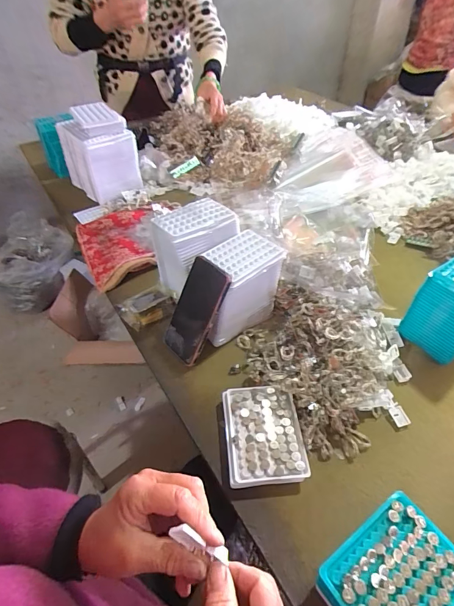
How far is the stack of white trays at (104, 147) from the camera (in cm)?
91.2
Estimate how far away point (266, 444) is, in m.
0.470
